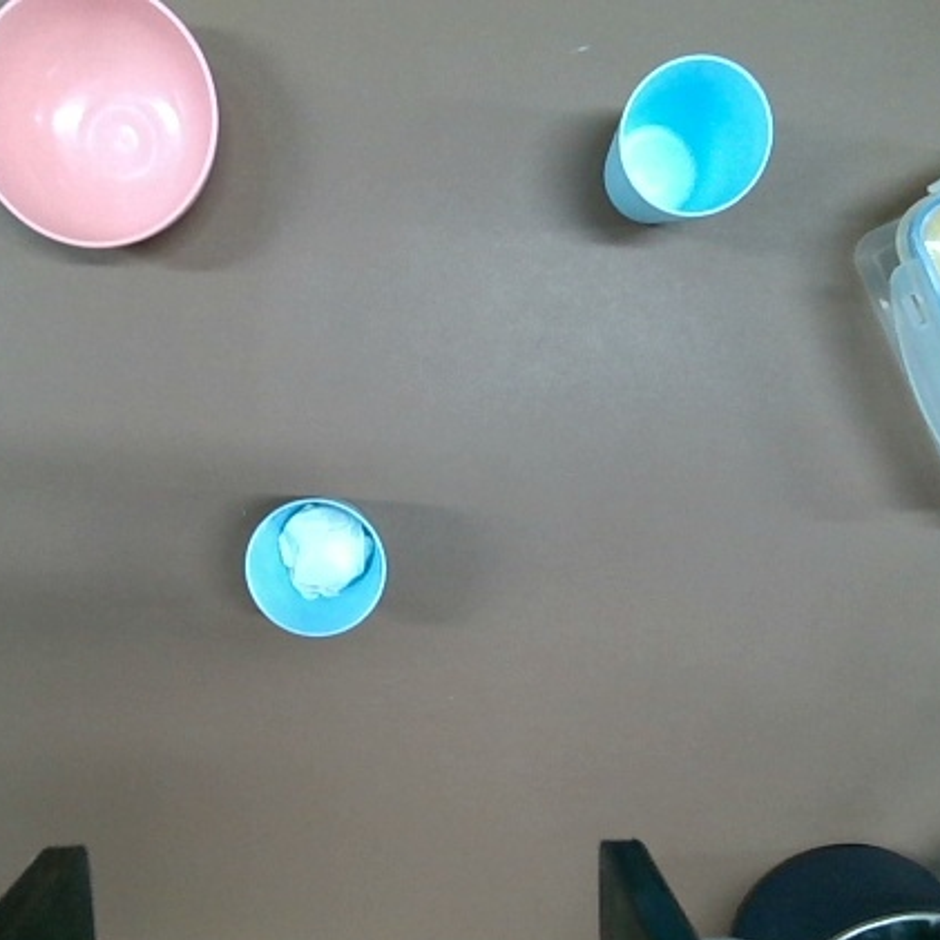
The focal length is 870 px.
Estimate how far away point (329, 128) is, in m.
0.502
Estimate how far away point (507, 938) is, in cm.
60.0
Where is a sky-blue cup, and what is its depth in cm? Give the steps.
Location: (691, 150)
Edges: (688, 56), (688, 217)
Span in the image = 217 - 56 = 161 px
True span ≈ 8.7 cm
Depth = focal length × true span / span in the image = 870 × 8.7 / 161 = 47.0 cm
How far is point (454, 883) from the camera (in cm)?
59.2
